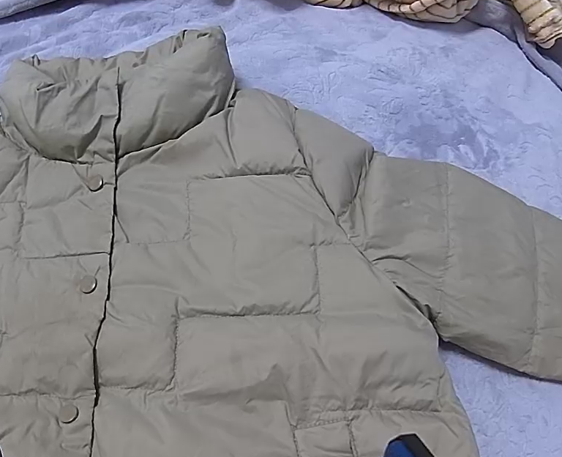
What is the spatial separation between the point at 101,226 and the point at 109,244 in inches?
0.79

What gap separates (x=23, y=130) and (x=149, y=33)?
232 mm

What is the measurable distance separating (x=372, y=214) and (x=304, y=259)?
0.07 m

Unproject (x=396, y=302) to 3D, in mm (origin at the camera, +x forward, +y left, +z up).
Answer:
(313, -84, -50)

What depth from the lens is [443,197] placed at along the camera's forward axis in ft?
1.22

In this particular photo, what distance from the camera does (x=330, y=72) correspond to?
478 millimetres

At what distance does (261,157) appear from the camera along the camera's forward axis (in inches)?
14.74

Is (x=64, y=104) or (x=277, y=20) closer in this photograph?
(x=64, y=104)

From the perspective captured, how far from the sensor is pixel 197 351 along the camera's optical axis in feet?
0.94

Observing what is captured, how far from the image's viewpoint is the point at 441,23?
57.6cm

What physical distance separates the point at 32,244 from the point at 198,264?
0.479 feet

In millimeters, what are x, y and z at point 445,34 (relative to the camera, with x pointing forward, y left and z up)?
(559, -237, 275)

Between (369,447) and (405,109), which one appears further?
(405,109)

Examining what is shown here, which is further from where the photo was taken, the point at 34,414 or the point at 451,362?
the point at 451,362

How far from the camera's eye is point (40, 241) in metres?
0.34

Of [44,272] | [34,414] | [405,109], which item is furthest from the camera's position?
[405,109]

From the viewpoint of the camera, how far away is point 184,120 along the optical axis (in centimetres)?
38.4

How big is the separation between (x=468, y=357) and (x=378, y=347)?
3.80 inches

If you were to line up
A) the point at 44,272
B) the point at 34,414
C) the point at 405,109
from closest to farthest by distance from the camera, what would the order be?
the point at 34,414 → the point at 44,272 → the point at 405,109

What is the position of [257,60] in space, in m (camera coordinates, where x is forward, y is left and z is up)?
(0.487, 0.020, 0.191)

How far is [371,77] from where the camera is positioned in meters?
0.48

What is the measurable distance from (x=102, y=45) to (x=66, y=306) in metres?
0.35

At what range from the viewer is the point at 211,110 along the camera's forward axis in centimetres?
39.0
